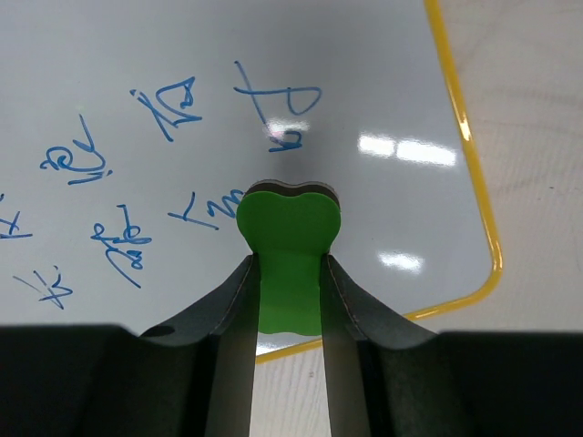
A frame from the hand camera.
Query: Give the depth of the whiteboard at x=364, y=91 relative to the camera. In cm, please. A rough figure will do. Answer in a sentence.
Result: The distance between the lens and the whiteboard at x=364, y=91 is 18cm.
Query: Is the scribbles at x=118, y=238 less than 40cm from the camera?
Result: yes
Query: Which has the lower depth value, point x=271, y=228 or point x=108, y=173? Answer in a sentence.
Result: Looking at point x=271, y=228 and point x=108, y=173, what sits nearer the lens is point x=271, y=228.
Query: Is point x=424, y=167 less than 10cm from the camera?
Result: no
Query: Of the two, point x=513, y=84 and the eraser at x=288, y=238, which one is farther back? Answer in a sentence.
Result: Between the eraser at x=288, y=238 and point x=513, y=84, the one that lies farther from the camera is point x=513, y=84.
